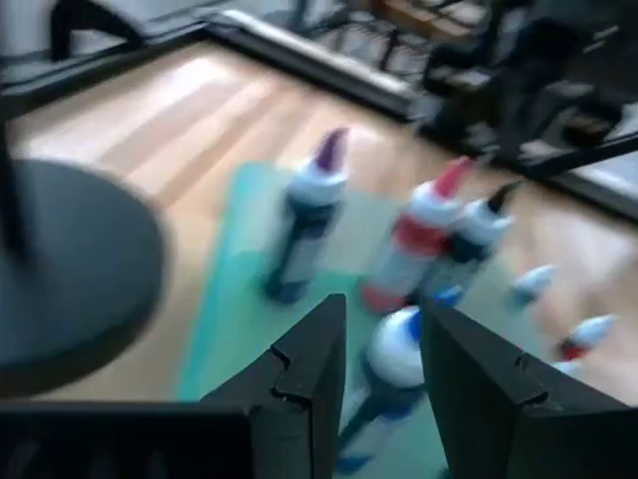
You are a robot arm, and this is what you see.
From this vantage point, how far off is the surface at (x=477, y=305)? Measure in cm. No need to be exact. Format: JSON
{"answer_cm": 35}
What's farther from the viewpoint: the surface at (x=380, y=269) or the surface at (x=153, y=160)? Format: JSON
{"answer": "surface at (x=153, y=160)"}
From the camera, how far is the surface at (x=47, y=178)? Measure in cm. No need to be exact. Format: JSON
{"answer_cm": 27}
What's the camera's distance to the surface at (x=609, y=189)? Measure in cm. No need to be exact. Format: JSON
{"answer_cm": 63}
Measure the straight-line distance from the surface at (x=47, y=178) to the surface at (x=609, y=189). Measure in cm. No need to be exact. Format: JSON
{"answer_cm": 71}
